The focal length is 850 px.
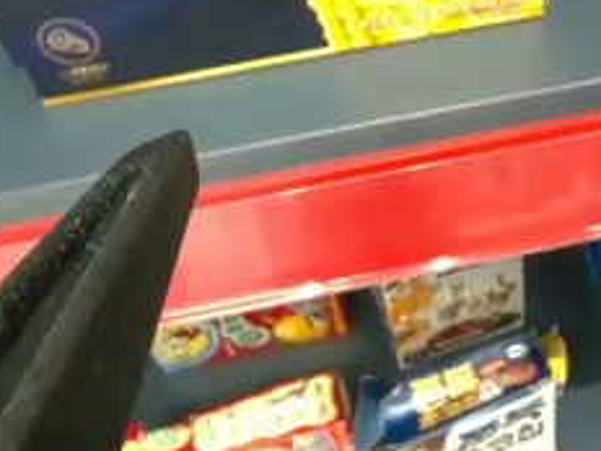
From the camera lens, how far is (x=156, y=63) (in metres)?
0.260

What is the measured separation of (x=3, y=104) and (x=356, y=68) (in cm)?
10.7

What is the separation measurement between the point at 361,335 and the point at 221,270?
1.364 feet

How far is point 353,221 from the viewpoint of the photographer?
0.248m

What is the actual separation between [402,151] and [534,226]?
4.7 centimetres

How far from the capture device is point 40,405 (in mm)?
86

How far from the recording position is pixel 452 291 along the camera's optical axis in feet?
1.919

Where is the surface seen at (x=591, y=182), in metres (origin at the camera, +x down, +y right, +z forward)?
(-0.013, 0.087, 0.241)

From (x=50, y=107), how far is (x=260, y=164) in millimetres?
70

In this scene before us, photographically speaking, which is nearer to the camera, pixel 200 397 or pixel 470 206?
pixel 470 206

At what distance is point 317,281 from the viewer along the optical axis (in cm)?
26.0

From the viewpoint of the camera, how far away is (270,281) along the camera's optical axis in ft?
0.849

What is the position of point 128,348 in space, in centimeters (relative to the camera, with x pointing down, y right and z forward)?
(1.5, -2.0, 10.7)

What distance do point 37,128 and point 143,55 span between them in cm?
3.8

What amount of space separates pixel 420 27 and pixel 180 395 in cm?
46.5

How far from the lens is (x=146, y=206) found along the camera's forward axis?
112 millimetres

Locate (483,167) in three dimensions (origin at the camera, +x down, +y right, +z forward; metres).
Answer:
(-0.017, 0.053, 0.238)

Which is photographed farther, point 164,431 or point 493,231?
point 164,431

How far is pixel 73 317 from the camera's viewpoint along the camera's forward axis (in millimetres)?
95

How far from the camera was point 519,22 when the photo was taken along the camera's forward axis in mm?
257
